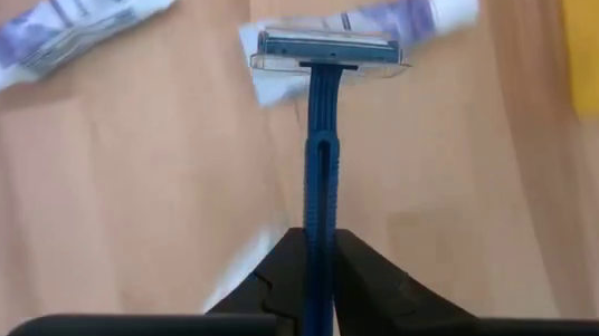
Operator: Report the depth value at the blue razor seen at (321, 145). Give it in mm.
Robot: 100
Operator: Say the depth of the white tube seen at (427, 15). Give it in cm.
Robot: 15.0
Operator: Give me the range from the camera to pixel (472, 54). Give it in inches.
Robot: 6.8
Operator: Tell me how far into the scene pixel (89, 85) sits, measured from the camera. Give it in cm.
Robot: 17.5
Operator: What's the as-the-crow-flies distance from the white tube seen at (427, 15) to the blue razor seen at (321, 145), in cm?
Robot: 8.9
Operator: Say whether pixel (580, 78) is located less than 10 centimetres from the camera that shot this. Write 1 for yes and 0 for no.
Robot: 0
